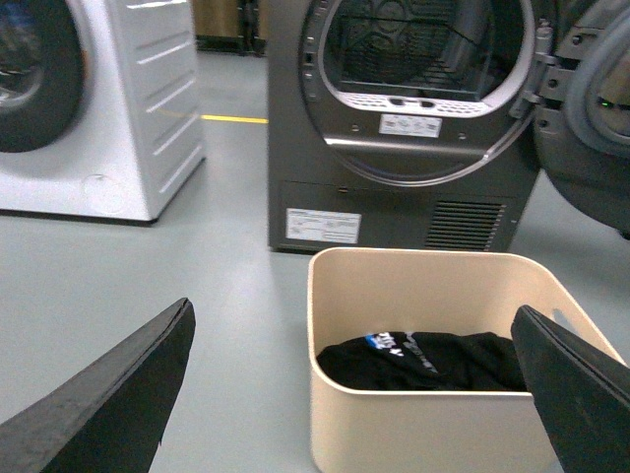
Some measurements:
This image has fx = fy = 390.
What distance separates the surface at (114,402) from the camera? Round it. 7 cm or so.
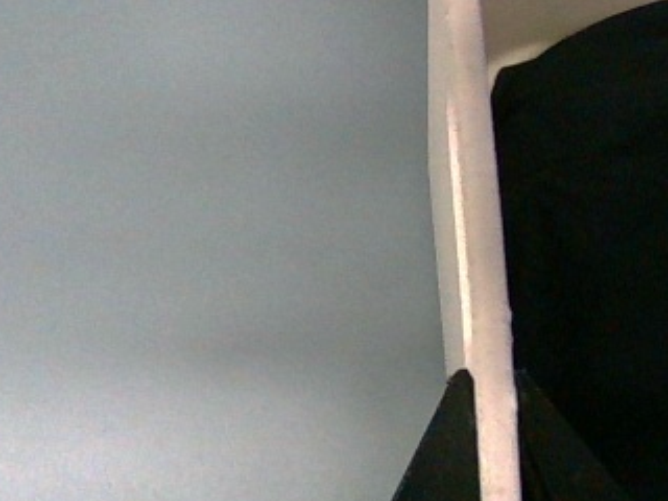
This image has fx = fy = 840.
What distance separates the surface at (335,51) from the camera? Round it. 28 cm or so.
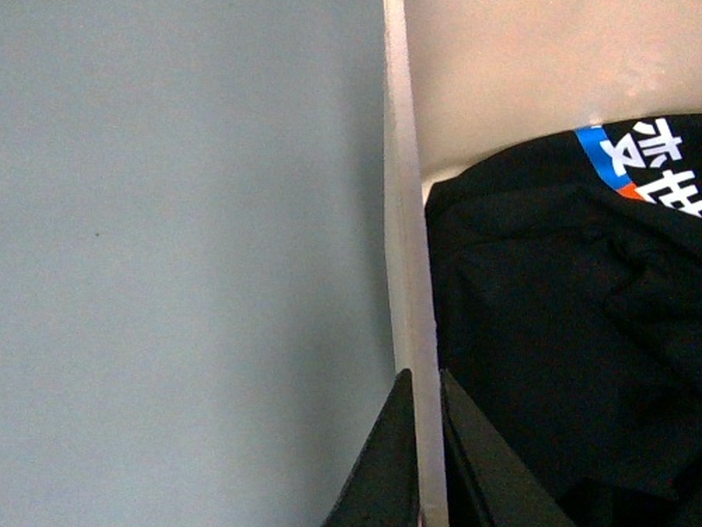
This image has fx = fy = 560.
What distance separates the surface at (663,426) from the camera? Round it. 24 cm or so.
